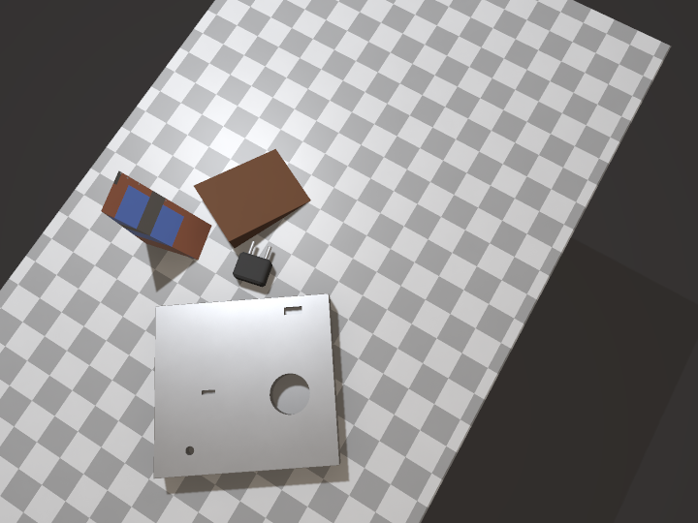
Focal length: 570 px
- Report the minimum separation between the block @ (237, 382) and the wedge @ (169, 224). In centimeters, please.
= 5
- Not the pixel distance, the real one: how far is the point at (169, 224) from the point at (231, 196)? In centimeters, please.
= 8
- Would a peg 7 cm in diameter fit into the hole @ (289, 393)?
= no
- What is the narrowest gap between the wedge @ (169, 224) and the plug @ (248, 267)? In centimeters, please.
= 5
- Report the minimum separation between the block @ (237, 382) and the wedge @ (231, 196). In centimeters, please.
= 6
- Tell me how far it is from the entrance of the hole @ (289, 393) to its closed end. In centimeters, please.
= 2
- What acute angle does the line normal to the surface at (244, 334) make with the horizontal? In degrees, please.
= 90
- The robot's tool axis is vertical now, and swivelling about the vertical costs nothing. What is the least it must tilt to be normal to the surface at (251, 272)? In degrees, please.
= 1
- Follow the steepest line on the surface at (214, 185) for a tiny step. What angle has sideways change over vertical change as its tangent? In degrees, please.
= 74
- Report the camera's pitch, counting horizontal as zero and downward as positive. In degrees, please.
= 76
